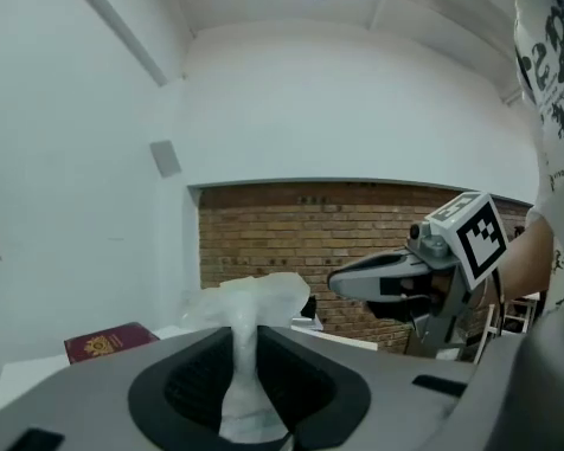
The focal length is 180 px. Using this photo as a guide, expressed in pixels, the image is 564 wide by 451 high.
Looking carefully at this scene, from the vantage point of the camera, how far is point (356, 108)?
128.6cm

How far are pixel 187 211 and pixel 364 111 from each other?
1563mm

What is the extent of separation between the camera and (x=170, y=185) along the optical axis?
3.559 ft

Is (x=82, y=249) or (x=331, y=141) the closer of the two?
(x=82, y=249)

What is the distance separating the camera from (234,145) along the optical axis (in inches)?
47.49

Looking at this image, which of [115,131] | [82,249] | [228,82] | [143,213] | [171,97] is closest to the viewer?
[82,249]

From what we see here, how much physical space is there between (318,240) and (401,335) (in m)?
1.180

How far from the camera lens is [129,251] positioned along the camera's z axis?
0.737 meters

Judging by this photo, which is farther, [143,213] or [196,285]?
[196,285]

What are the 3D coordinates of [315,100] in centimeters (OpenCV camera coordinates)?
(29.3, -97.4, 127.2)

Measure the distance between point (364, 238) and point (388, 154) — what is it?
0.664 meters

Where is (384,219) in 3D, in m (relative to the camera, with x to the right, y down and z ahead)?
(0.825, -0.055, 1.394)

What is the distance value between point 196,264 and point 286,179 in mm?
931

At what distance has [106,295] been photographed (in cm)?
53.7

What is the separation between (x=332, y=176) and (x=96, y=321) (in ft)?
5.177

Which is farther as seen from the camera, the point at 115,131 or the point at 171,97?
the point at 171,97

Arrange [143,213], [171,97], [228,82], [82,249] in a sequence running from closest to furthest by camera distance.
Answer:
[82,249] < [143,213] < [171,97] < [228,82]

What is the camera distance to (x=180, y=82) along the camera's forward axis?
1136 mm

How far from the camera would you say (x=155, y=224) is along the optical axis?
1.000 metres

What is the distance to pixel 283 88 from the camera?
1.265 metres

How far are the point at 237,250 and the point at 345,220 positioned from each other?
2.810 ft

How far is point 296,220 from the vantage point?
136.0cm

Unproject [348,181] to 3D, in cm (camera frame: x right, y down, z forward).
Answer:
(50.7, -33.0, 134.1)
